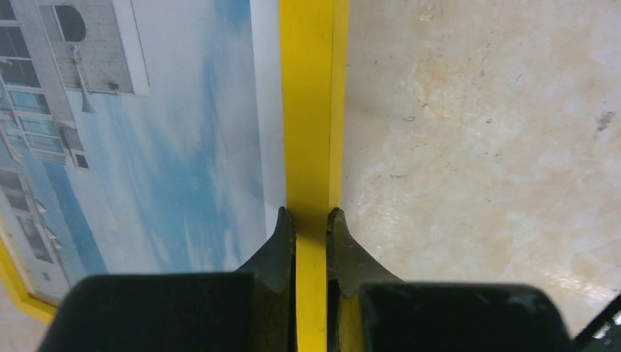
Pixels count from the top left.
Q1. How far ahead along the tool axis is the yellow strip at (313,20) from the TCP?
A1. approximately 0.8 inches

